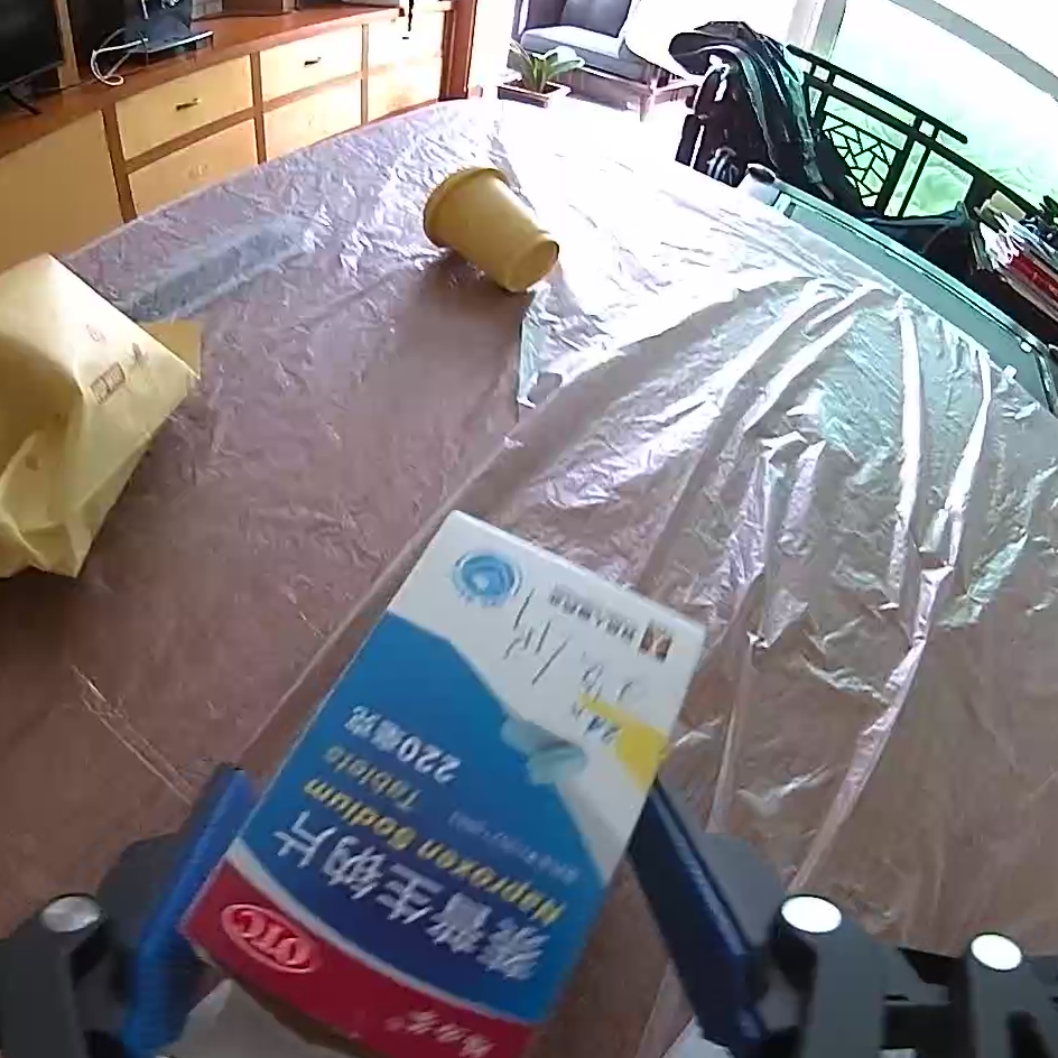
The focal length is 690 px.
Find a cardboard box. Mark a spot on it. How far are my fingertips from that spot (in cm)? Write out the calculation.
Where the fingertips would meet: pixel (432, 792), depth ≈ 13.1 cm
Cardboard box: pixel (415, 881), depth ≈ 7.4 cm
Ahead = object depth − fingertip depth = 7.4 − 13.1 = -5.7 cm
Right of the fingertips ≈ -0.2 cm
Down from the fingertips ≈ -0.4 cm
Straight-line distance = √(ahead² + right² + down²) = √((-5.7)² + (-0.2)² + (-0.4)²) = 5.7 cm
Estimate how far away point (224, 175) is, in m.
1.45
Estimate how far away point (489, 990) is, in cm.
6.9
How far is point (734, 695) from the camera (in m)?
0.14
